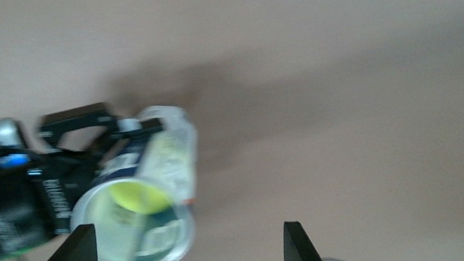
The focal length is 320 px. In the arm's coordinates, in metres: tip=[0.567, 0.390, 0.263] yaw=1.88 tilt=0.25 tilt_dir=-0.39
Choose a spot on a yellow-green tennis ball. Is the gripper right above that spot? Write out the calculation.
Yellow-green tennis ball: at (140, 198)
Spot straight below the gripper: (233, 98)
Gap right in the image ≈ -0.062 m
Gap up in the image ≈ -0.040 m
Image right, in the arm's axes = (cos(yaw), sin(yaw)) = (cos(1.88), sin(1.88)) = (-0.304, 0.953)
Image up, in the arm's axes = (-sin(yaw), cos(yaw)) = (-0.953, -0.304)
Move = gap right * image right + gap up * image up = -0.062 * (-0.304, 0.953) + (-0.040) * (-0.953, -0.304) = (0.057, -0.047) m
Target = tip + move = (0.567, 0.390) + (0.057, -0.047) = (0.624, 0.343) m
Distance to move = sqrt(0.057^2 + (-0.047)^2) = 0.074 m
Lined up (within 0.02 m)? 0.074 >= 0.02, so no
